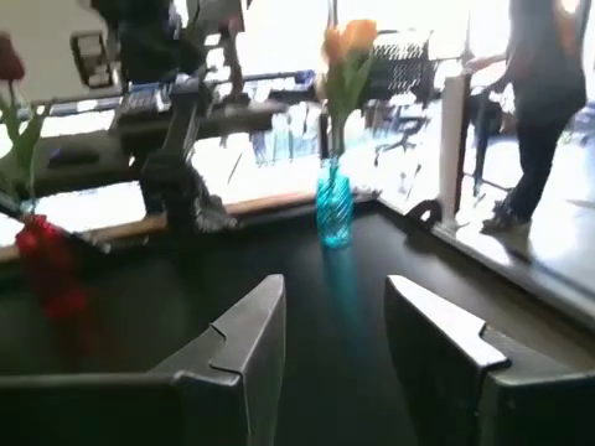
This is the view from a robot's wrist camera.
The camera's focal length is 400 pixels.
Tell me whether the point at (10,371) is closer to the camera than the point at (425,143). Yes or no? Answer: Yes.
Tell me whether the point at (409,41) is closer to the camera than the point at (355,105). Yes or no? Answer: No.
Tell me whether the point at (574,181) is closer to the camera than the point at (161,151). Yes or no? Answer: No.
Distance of the point at (305,24) from the lens, in meters? Round it. Leave out the unit. Answer: 3.3
How far from the point at (425,143) is the point at (409,41), in meters? Round it. Leave out the unit. Answer: 1.6
Please compute the straight-line distance between the point at (574,181) and the point at (161,151). I need it in meters. Round it. Leave out the unit. Answer: 3.4
